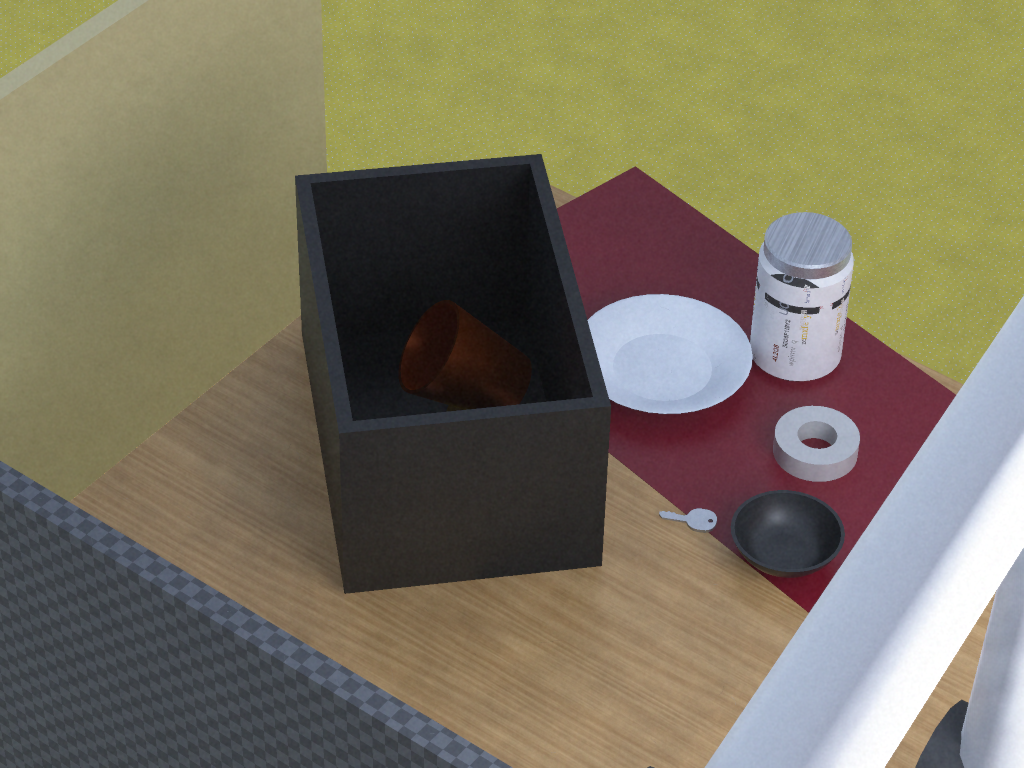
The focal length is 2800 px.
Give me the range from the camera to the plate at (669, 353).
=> about 234 cm
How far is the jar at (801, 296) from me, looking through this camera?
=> about 225 cm
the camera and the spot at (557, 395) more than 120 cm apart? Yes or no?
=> yes
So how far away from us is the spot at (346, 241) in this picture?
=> about 228 cm
